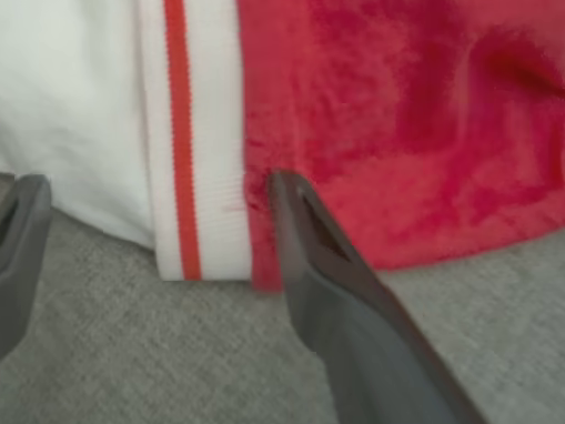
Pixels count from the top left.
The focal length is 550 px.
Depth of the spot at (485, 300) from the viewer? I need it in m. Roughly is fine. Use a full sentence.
The spot at (485, 300) sits 0.12 m from the camera.

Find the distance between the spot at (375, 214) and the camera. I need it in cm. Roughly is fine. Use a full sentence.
From where the picture was taken, the spot at (375, 214) is about 12 cm away.

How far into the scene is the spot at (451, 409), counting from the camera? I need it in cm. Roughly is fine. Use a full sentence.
The spot at (451, 409) has a depth from the camera of 7 cm.

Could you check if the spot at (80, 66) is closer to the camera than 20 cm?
yes

